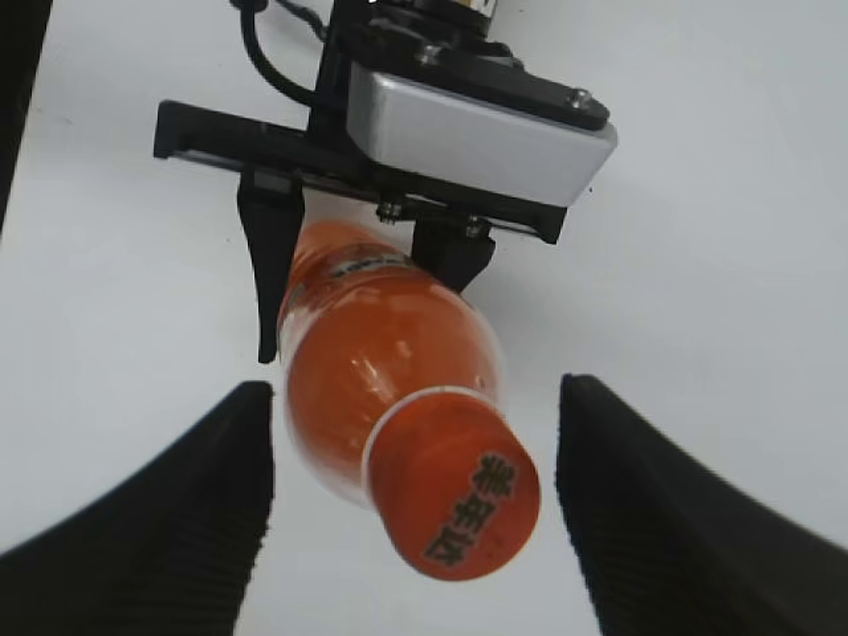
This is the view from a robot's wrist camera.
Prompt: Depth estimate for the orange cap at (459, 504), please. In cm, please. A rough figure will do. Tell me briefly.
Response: The camera sees the orange cap at (459, 504) at a depth of 11 centimetres.

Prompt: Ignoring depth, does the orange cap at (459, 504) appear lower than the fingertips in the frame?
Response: Yes.

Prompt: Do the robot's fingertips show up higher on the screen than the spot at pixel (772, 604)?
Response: Yes.

